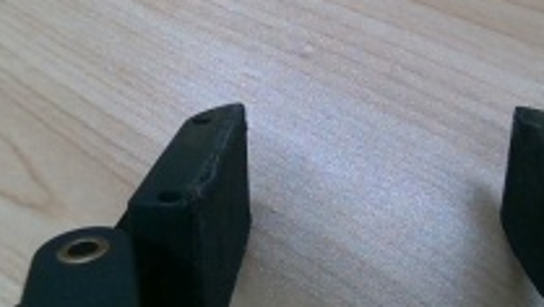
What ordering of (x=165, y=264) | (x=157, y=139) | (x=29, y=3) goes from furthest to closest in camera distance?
(x=29, y=3), (x=157, y=139), (x=165, y=264)

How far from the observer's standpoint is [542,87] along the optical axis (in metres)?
0.117

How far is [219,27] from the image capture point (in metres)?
0.132

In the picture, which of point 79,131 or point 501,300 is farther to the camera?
point 79,131

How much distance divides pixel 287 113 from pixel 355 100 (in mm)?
15

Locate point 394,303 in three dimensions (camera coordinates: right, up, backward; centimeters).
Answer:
(2.2, -2.7, -10.0)

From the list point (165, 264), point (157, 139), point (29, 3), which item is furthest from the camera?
point (29, 3)

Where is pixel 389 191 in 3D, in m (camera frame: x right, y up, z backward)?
(0.023, -0.007, -0.110)

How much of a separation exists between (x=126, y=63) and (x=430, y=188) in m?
0.072

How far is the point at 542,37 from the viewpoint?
0.123m

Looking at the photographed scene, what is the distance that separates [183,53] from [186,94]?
0.011 meters

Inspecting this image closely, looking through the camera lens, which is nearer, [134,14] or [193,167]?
[193,167]

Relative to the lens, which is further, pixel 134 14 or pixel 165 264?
pixel 134 14

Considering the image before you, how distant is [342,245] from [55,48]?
80 mm

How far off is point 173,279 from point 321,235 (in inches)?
1.56

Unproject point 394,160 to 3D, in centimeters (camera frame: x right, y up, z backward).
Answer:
(2.5, -0.1, -11.3)

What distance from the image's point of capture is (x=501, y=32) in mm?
125

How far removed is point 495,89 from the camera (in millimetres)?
118

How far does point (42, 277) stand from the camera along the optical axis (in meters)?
0.067

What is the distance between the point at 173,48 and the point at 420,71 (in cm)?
5.6

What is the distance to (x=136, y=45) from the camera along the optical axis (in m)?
0.132

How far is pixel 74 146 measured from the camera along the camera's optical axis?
0.121m

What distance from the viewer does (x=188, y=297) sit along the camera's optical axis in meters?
0.074
